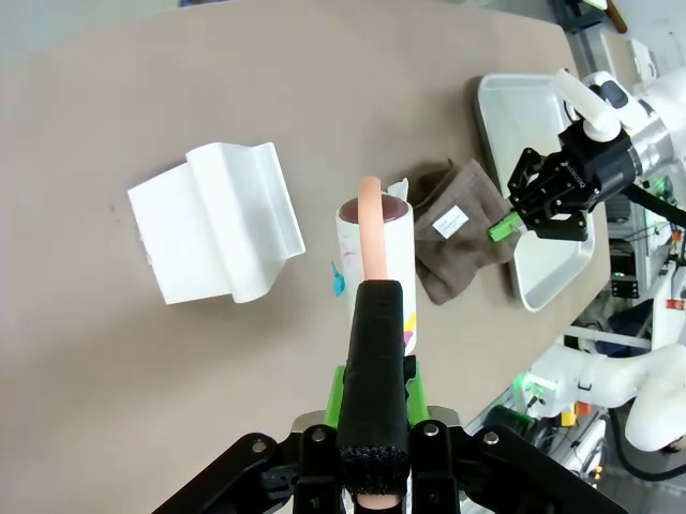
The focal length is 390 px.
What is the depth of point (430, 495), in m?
0.074
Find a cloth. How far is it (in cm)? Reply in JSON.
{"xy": [448, 262], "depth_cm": 44.0}
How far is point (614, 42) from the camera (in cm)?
123.7
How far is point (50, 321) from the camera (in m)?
0.260
